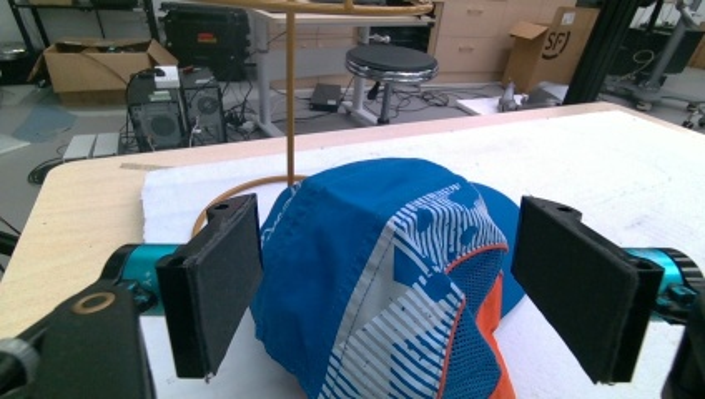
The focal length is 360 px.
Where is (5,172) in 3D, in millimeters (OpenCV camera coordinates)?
(-1415, -111, 1461)

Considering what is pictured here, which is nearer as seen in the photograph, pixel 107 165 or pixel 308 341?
pixel 308 341

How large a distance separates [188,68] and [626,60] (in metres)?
3.498

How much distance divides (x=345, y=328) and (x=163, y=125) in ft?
4.619

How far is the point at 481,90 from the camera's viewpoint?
9.602 ft

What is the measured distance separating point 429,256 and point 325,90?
242.8 cm

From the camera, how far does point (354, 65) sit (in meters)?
1.182

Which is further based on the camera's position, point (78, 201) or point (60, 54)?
point (60, 54)

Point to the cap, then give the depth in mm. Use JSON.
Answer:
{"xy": [374, 275], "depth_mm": 144}

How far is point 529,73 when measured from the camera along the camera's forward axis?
2.766 m

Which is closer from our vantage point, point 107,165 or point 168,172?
point 168,172

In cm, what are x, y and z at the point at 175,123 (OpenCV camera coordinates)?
(-66.2, -28.2, 134.0)

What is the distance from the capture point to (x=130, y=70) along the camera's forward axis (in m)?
2.007

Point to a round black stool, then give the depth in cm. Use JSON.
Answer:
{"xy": [391, 64], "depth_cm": 114.9}

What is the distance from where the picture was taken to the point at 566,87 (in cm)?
220.4

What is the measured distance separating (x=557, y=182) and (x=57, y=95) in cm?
271.9

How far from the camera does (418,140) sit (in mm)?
483

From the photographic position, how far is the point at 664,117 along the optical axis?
2737 millimetres

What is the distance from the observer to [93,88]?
78.87 inches
